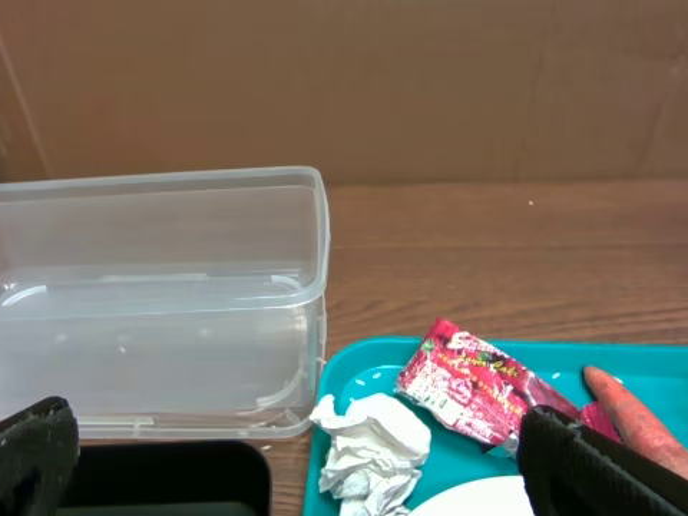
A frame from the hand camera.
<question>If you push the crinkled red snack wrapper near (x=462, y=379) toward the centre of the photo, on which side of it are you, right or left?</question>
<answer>right</answer>
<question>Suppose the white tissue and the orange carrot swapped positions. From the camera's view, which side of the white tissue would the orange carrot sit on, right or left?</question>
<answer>left</answer>
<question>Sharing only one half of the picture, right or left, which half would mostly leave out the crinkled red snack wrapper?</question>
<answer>left</answer>
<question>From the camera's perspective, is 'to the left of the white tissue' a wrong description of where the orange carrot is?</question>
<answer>yes</answer>
